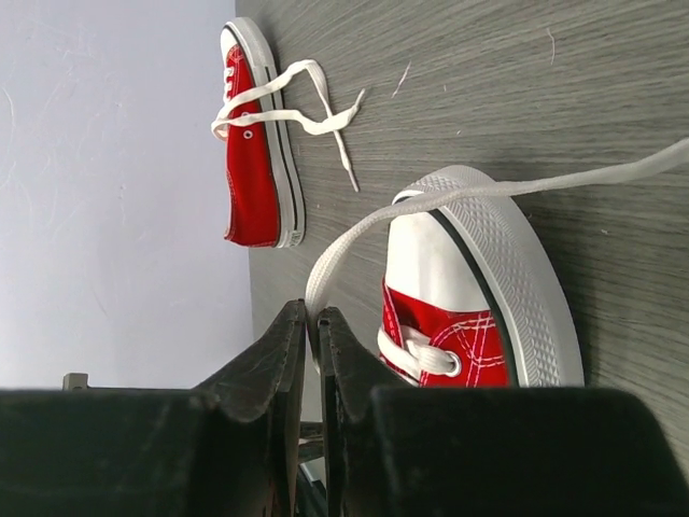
The surface at column 230, row 161 and the surface at column 663, row 162 are 34.8 centimetres apart.
The distance between the lens and the surface at column 20, row 70 is 57.9 centimetres.
Along the camera's viewing axis, the surface at column 230, row 161 is 42.1 centimetres out.
The surface at column 351, row 54 lies at roughly 31.6 centimetres from the camera.
Between the surface at column 598, row 237 and the surface at column 663, row 162, the one more in the foreground is the surface at column 663, row 162.
The distance from the surface at column 37, row 102 to the surface at column 674, row 442 is 72.9 centimetres.
